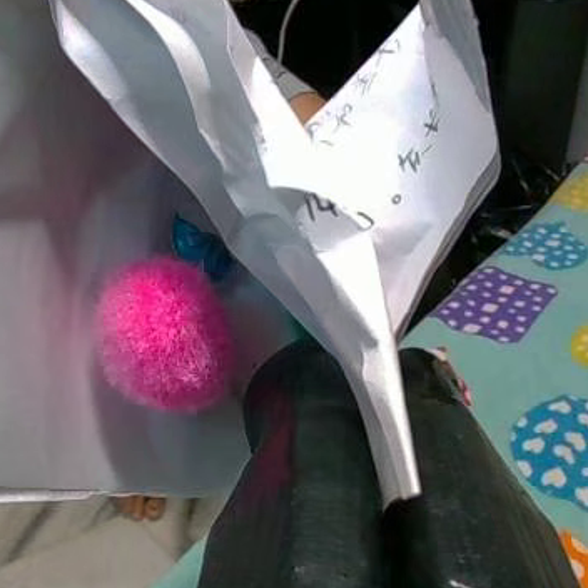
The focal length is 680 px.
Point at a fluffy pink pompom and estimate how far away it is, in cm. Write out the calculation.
Location: (164, 331)
Edges: (145, 261), (180, 413)
Size in pixels = sqrt((180 - 145)^2 + (413 - 261)^2) = 156 px
Physical size: about 2.3 cm
Distance from the camera = focal length * physical size / size in pixels = 680 * 2.3 / 156 = 10.0 cm
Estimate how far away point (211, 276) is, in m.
0.104
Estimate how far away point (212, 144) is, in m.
0.078
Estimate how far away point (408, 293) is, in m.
0.099
